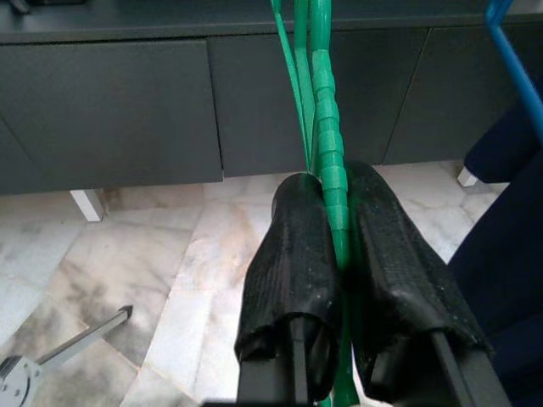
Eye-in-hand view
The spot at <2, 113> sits 609 mm from the camera.
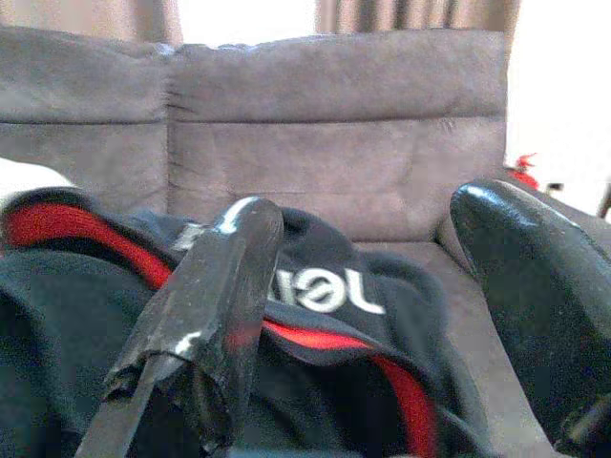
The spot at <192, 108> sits 922 mm from the camera.
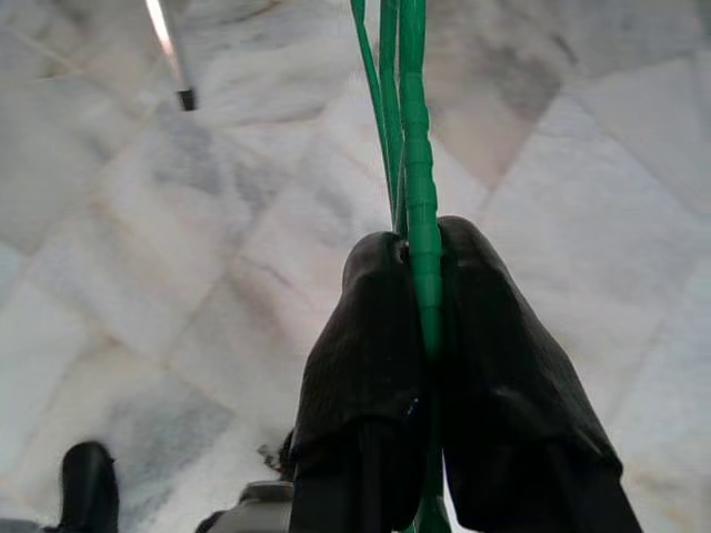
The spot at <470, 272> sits 69 mm from the camera.
